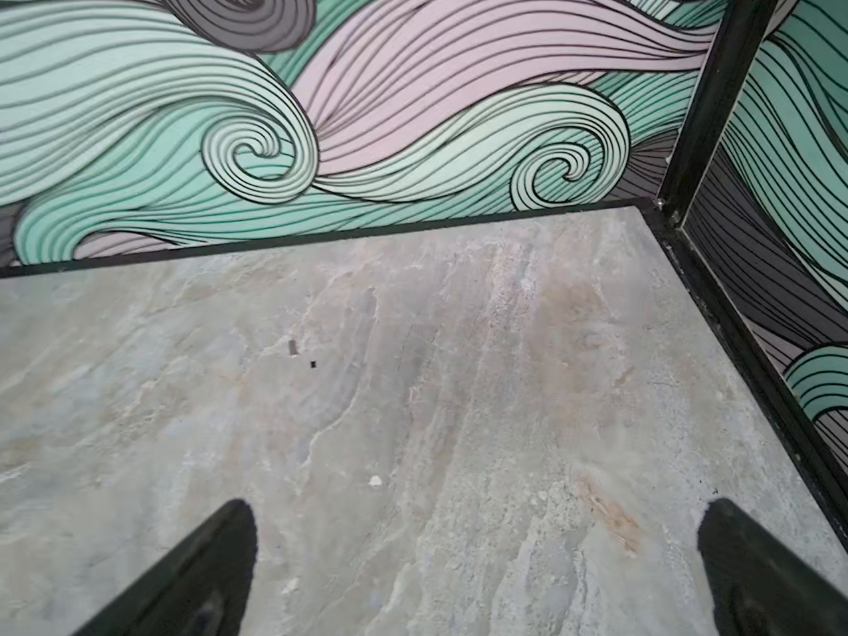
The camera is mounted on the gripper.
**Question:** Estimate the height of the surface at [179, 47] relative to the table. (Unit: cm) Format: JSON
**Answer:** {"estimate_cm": 18.3}

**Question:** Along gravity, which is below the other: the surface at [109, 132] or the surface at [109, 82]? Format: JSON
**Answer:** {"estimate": "surface at [109, 132]"}

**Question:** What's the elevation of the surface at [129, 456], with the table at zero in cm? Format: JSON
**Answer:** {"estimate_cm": 0.0}

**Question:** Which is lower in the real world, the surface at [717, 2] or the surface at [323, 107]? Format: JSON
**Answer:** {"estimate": "surface at [323, 107]"}

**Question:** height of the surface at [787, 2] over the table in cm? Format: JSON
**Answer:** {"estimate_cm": 20.8}

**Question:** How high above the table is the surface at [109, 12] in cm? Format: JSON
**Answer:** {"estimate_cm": 21.1}

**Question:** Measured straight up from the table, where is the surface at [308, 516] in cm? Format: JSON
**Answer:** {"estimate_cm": 0.0}

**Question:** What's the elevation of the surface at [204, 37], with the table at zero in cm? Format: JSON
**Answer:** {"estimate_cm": 18.9}

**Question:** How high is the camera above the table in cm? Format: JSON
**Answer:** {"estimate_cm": 34.3}

